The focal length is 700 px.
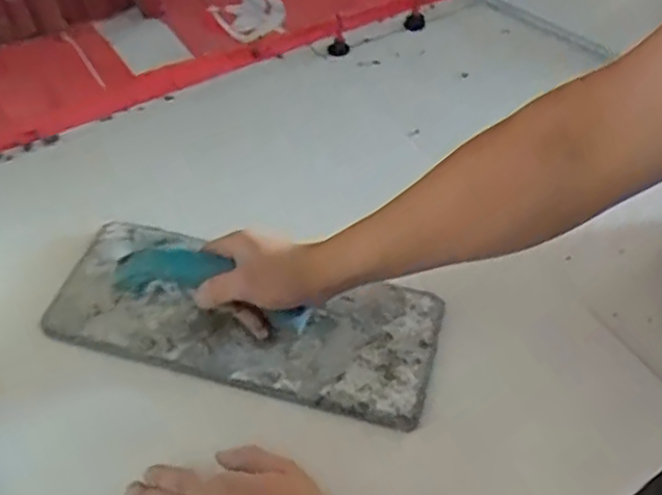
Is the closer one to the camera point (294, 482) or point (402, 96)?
point (294, 482)

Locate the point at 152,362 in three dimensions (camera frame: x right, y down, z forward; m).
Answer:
(-0.153, 0.098, 0.596)

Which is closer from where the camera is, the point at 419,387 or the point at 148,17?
the point at 419,387

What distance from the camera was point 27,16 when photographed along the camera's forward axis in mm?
1030

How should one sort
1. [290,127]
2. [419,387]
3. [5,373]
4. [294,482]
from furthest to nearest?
[290,127] > [5,373] > [419,387] > [294,482]

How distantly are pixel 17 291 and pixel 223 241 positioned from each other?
28.7 cm

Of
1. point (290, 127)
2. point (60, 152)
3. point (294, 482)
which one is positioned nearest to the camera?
point (294, 482)

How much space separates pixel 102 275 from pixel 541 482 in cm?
42.6

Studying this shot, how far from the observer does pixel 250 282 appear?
22.19 inches

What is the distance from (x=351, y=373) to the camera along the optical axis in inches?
23.37

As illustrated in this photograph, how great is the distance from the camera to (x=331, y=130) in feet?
3.065

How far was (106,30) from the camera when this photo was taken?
3.128 feet

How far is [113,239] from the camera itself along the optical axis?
2.286 feet

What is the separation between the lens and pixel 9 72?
925 mm

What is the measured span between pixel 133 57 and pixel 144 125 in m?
0.218

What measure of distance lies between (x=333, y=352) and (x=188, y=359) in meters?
0.126

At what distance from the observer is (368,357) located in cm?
60.4

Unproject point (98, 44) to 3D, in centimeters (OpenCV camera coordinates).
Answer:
(-31.5, -27.6, 94.3)

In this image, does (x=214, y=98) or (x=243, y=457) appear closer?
(x=243, y=457)

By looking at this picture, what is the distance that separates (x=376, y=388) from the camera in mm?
587

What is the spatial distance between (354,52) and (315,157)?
148 millimetres

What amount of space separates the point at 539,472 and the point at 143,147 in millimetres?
605

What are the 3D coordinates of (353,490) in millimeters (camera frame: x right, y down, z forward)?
(17, 187, 536)
